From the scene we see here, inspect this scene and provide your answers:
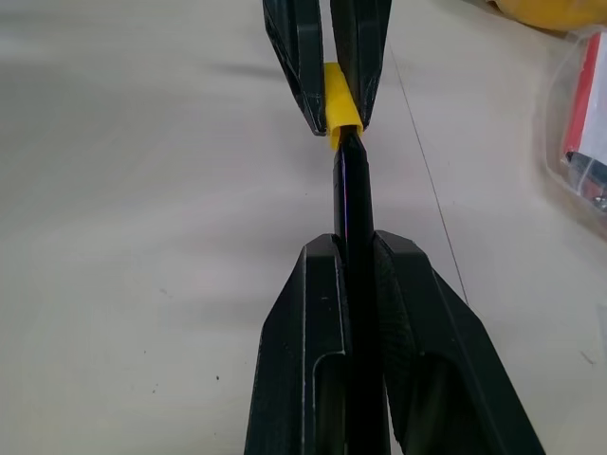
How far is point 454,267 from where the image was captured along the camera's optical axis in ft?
0.860

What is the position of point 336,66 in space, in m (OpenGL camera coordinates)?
(0.012, 0.053, -0.124)

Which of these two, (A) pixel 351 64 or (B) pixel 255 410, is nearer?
(B) pixel 255 410

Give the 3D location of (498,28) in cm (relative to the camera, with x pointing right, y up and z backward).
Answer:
(20.8, 20.7, -38.6)

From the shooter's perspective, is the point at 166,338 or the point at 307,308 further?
the point at 166,338

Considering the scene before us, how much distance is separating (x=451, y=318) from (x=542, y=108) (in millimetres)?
393

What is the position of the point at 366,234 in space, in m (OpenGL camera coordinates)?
(0.017, -0.002, -0.094)

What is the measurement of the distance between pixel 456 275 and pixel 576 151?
12.5cm

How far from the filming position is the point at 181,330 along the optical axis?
18.8cm

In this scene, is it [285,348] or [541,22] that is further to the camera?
[541,22]

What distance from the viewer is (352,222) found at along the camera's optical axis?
0.096 m

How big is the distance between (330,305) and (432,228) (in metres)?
0.224

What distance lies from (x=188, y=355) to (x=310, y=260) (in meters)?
0.134

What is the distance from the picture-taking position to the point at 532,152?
336mm

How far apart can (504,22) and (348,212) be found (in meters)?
0.419

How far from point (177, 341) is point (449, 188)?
0.224 m

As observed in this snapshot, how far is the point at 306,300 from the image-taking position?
0.067 meters

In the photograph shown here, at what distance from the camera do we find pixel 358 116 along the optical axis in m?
0.116

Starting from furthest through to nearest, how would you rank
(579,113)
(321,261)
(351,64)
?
(579,113)
(351,64)
(321,261)

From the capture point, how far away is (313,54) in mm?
110

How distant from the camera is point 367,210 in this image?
0.322ft

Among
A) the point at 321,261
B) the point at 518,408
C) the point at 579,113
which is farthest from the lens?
the point at 579,113

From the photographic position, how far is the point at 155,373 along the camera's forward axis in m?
0.175
